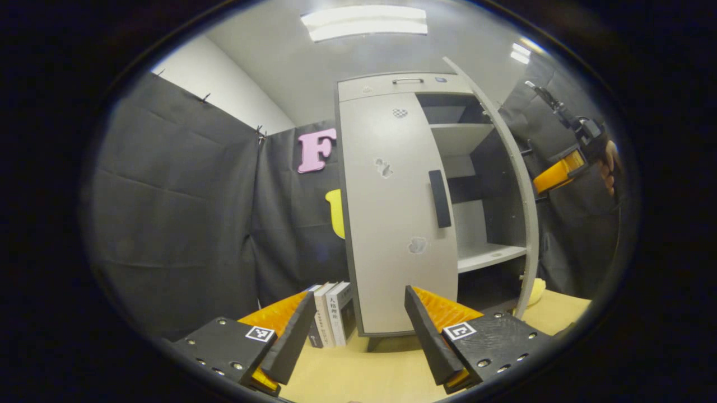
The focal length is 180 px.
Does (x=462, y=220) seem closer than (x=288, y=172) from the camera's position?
Yes

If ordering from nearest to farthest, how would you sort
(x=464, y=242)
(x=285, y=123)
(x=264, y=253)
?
(x=464, y=242)
(x=264, y=253)
(x=285, y=123)

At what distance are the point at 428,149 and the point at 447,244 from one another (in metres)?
0.28

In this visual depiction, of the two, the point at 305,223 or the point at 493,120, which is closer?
the point at 493,120

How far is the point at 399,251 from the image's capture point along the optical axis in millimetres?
410

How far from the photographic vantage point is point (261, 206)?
3.327ft

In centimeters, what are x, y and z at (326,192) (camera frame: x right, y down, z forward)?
(-18.3, -7.7, 104.8)

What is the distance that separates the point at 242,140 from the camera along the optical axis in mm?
971

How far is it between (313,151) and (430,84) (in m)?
0.87

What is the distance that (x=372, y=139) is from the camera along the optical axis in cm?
47.3

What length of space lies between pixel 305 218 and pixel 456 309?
1015 millimetres

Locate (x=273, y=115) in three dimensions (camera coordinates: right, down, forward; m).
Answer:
(-1.126, -1.340, 1.922)

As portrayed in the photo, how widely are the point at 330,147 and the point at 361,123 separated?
673mm

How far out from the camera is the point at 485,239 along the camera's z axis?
0.62 metres

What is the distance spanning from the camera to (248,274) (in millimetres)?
826

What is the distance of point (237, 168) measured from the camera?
0.92 meters

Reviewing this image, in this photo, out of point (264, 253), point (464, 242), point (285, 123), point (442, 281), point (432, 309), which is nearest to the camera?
point (432, 309)

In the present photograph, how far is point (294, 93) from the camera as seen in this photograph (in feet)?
6.25

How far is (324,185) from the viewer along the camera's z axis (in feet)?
3.48

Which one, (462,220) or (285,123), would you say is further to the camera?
(285,123)

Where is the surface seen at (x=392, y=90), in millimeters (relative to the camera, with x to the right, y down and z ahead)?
(121, -450, 498)

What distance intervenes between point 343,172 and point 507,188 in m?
0.53

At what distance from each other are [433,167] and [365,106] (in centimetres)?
31.7
